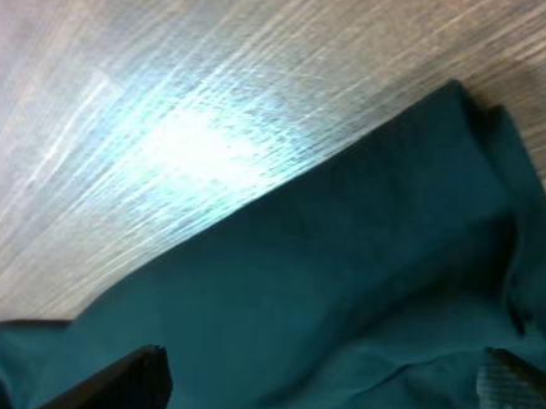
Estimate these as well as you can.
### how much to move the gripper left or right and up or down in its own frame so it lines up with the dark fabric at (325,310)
1mm right; 38mm down.

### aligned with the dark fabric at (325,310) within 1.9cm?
No.

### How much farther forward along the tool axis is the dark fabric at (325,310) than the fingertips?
70mm.

